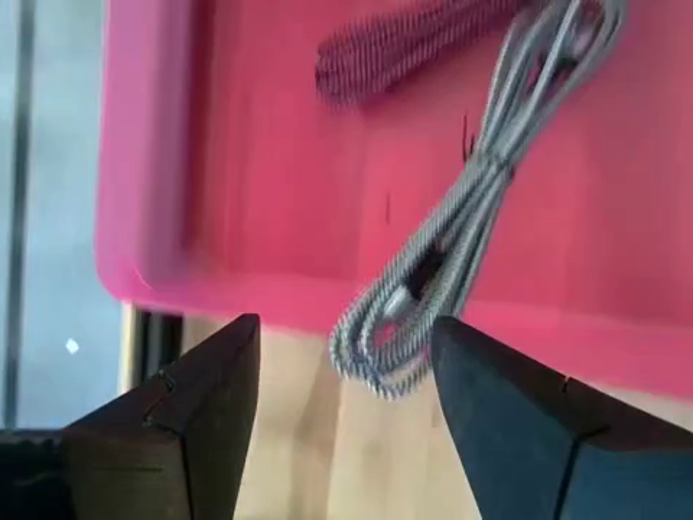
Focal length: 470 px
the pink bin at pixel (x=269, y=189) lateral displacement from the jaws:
left: 0.029 m
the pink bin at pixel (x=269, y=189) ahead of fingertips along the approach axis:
0.134 m
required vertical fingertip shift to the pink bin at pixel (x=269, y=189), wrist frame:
up: 0.011 m
